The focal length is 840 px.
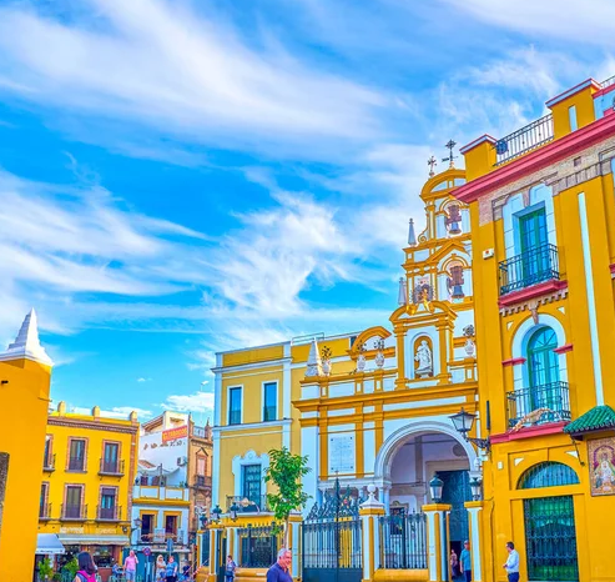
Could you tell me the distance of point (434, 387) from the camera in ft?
104

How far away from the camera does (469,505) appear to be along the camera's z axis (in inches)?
833

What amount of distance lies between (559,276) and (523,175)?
307 centimetres

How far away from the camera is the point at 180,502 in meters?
56.1

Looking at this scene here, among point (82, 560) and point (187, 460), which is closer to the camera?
point (82, 560)

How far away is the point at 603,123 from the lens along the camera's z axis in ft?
63.9

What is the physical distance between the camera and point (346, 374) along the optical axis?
35.1m

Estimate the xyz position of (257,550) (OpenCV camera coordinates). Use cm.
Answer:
(-158, 821, 2688)

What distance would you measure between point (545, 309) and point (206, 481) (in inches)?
1739

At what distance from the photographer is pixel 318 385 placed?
35.3 m

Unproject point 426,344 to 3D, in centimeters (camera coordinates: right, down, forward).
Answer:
(459, 205, 3252)

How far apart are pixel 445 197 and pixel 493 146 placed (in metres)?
12.4

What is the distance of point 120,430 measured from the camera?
2087 inches

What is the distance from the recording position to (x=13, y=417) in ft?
73.8

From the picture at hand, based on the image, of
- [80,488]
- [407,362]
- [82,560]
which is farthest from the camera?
[80,488]

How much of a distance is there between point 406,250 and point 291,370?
8158 mm

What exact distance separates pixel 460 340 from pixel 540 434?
42.7ft

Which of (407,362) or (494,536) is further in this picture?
(407,362)

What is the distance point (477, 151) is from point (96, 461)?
36076mm

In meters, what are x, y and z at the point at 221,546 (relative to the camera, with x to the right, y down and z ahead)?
(-2.85, 8.45, 28.09)

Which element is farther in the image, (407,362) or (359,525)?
(407,362)

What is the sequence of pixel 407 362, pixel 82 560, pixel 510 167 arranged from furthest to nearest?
pixel 407 362 → pixel 510 167 → pixel 82 560

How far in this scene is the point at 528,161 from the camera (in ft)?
69.9
